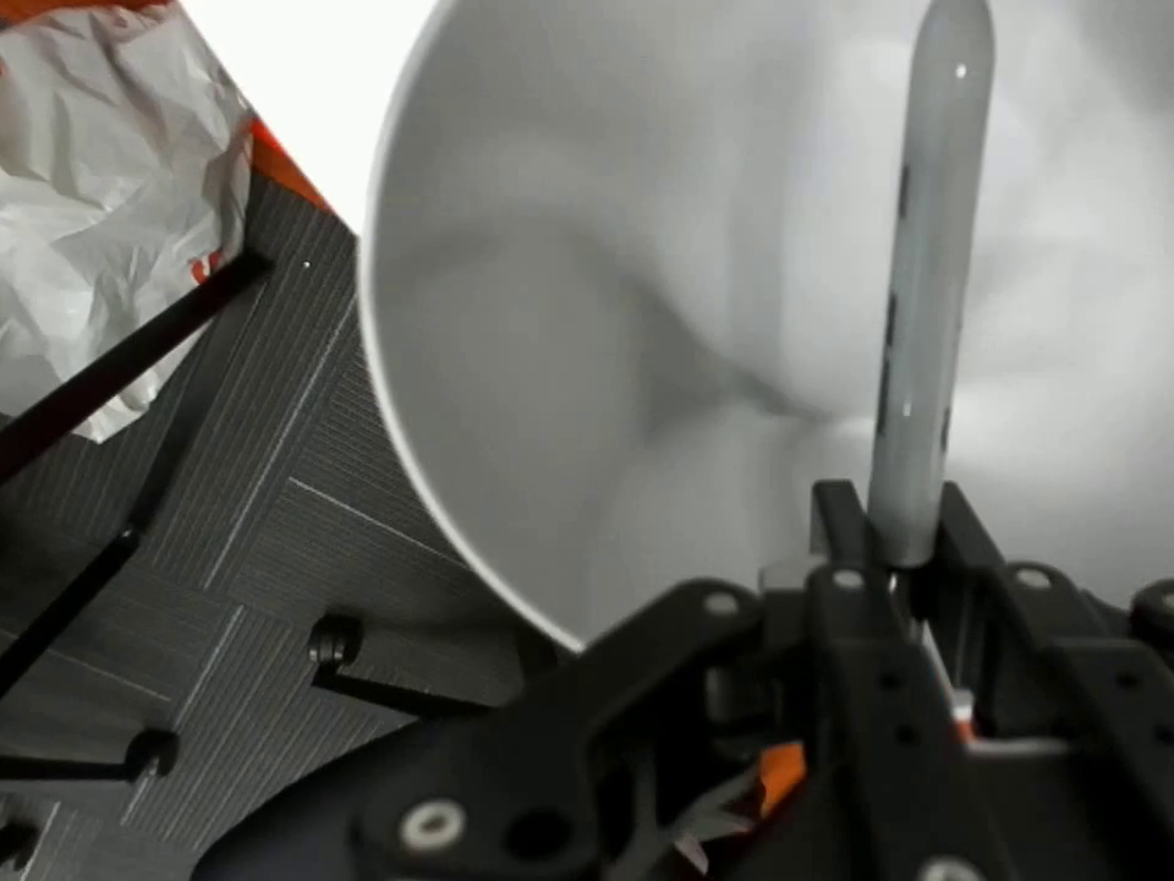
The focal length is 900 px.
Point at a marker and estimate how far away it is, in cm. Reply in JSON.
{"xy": [933, 271], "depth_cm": 13.3}
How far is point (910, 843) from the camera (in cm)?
7.2
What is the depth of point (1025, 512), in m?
0.211
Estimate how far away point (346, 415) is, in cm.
107.0
